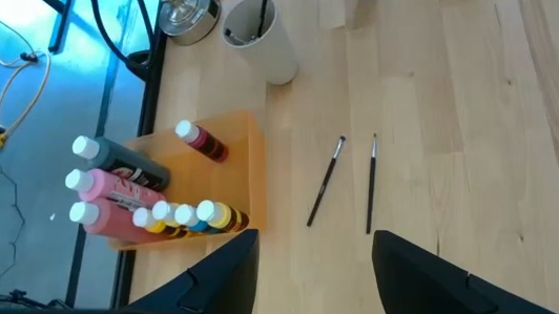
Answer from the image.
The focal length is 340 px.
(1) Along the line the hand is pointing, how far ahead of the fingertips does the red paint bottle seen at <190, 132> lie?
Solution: The red paint bottle seen at <190, 132>: 15.2 in.
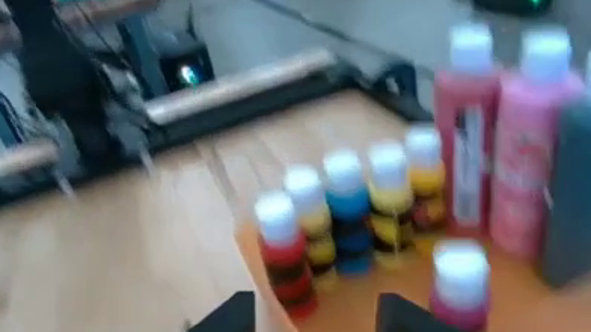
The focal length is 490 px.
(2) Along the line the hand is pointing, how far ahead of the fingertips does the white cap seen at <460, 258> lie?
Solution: The white cap seen at <460, 258>: 5.6 in.
